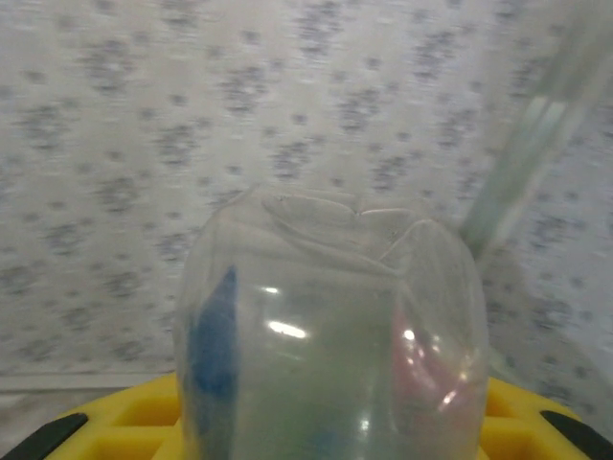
<question>Depth of the patterned wall at <145, 144> from the viewer?
1) 3.9 cm
2) 17.3 cm
3) 8.2 cm
4) 36.3 cm</question>
<answer>4</answer>
<question>Depth of the metal post at <536, 126> from the viewer?
1) 40.1 cm
2) 68.5 cm</question>
<answer>1</answer>
<question>Depth of point <160, 249> from the viewer?
1) 19.1 cm
2) 43.9 cm
3) 29.0 cm</question>
<answer>2</answer>
<question>Depth of point <466, 34> from the viewer?
1) 19.1 cm
2) 10.3 cm
3) 35.3 cm
4) 65.5 cm</question>
<answer>3</answer>
<question>Depth of point <2, 130> from the viewer?
1) 33.4 cm
2) 62.0 cm
3) 115.3 cm
4) 214.2 cm</question>
<answer>1</answer>
<question>Depth of point <323, 134> from the viewer?
1) 22.9 cm
2) 65.9 cm
3) 111.7 cm
4) 38.8 cm</question>
<answer>4</answer>
<question>Looking at this photo, what's the depth of point <250, 89>?
1) 56.9 cm
2) 35.0 cm
3) 92.6 cm</question>
<answer>2</answer>
